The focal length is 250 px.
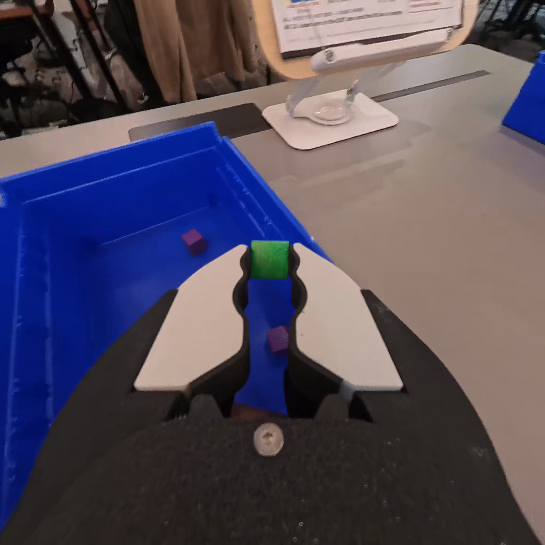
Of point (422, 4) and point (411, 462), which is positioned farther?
point (422, 4)

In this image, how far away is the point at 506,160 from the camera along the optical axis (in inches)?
15.43

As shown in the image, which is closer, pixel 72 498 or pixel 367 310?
pixel 72 498

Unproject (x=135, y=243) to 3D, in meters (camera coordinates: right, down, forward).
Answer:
(-0.171, -0.038, 0.311)

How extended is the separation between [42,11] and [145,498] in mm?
2337

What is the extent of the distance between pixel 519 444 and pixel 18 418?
1.126 ft

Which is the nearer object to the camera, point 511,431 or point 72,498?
point 72,498

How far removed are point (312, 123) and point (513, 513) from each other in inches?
20.66

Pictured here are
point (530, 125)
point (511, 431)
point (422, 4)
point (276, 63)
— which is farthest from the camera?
point (530, 125)

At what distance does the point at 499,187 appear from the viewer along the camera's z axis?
356mm

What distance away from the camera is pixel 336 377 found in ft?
0.21

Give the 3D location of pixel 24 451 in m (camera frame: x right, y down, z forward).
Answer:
(-0.139, 0.100, 0.143)

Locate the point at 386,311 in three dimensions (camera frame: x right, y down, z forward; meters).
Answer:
(0.038, 0.013, 0.085)

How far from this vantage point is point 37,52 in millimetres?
2066

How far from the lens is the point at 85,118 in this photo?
1.80 m

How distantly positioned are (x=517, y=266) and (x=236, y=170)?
330 mm

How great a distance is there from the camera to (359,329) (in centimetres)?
7.8

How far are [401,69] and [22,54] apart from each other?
2.49 metres

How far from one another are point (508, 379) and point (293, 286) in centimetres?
24.4

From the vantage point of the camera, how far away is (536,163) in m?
0.39

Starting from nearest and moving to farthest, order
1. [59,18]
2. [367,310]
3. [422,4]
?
[367,310], [422,4], [59,18]

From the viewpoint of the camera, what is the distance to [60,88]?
2.04m

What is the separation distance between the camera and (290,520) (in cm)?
4.1
